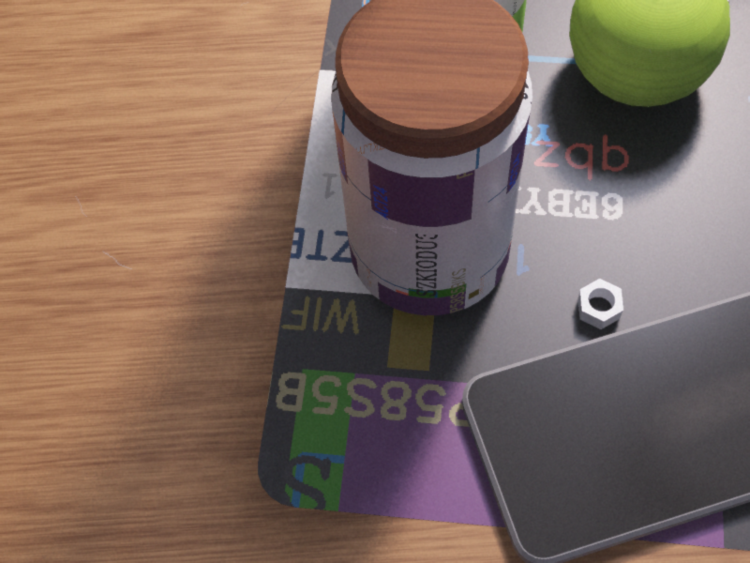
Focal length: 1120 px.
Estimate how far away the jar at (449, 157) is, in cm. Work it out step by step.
True size ≈ 6.2 cm
Edge pixels: (338, 157), (522, 157)
Size in the image = 522 − 338 = 184 px
Depth = focal length × true size ÷ size in the image = 1120 × 6.2 ÷ 184 = 37.7 cm
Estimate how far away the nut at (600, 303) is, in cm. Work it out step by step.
True size ≈ 1.8 cm
Edge pixels: (578, 294), (621, 313)
Size in the image = √((621 − 578)² + (313 − 294)²) = 47 px
Depth = focal length × true size ÷ size in the image = 1120 × 1.8 ÷ 47 = 42.9 cm
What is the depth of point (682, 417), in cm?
42.2
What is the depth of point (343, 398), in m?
0.440
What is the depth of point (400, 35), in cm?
35.6
